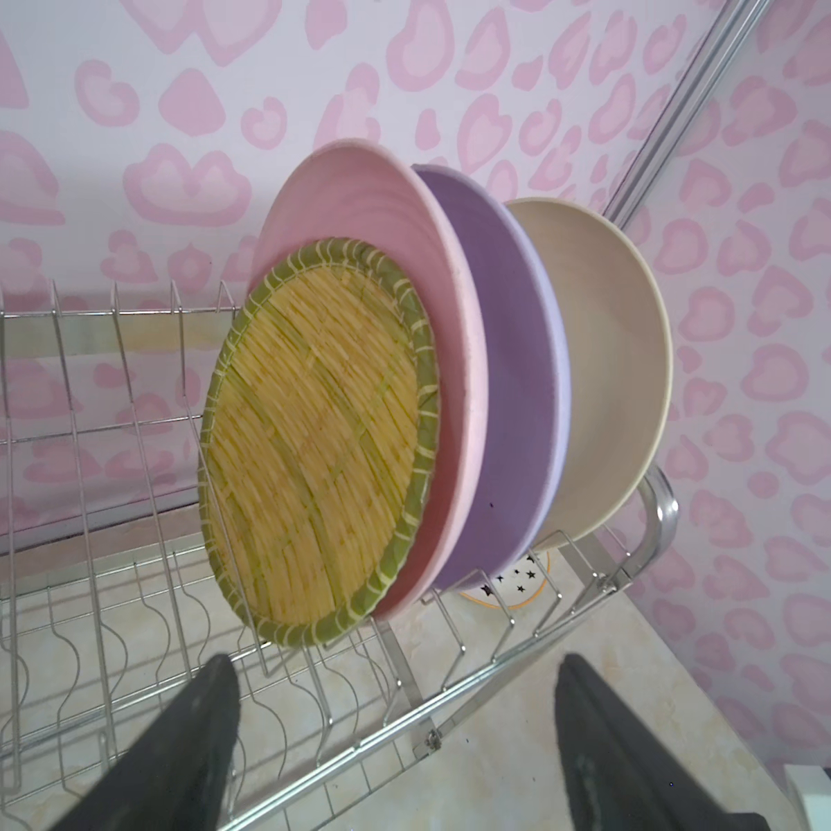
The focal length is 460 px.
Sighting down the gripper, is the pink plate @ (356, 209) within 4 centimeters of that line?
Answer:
No
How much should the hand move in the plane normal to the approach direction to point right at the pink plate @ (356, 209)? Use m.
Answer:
The in-plane displacement from the gripper axis to the pink plate @ (356, 209) amounts to 0.015 meters to the left and 0.073 meters up.
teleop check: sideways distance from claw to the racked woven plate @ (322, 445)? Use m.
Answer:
0.033 meters to the left to line up with the racked woven plate @ (322, 445).
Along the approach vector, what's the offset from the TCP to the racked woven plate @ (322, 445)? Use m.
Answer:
Roughly 0.120 meters ahead of the tips.
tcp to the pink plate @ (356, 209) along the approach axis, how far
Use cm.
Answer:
14.2 centimeters forward.
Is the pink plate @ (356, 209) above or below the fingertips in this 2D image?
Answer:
In the 2D image, the pink plate @ (356, 209) is above the fingertips.
